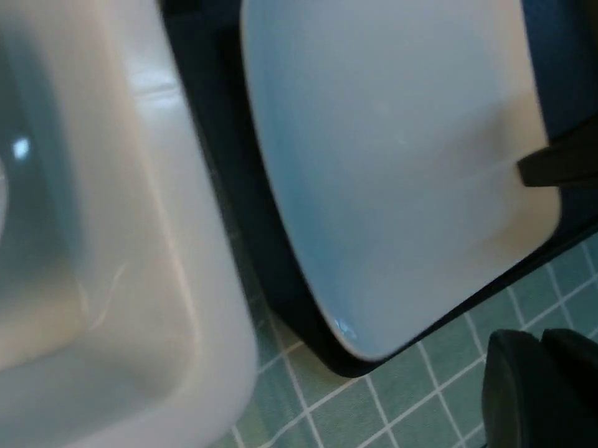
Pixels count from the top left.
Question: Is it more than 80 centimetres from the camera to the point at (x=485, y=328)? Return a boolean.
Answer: false

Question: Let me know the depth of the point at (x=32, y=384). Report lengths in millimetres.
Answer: 265 millimetres

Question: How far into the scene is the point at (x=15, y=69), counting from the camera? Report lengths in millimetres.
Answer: 296 millimetres

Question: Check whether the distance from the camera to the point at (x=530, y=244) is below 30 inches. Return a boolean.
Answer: true

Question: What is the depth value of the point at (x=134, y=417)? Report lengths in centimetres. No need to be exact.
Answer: 17 centimetres

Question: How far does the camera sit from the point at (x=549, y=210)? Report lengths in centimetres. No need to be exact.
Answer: 46 centimetres

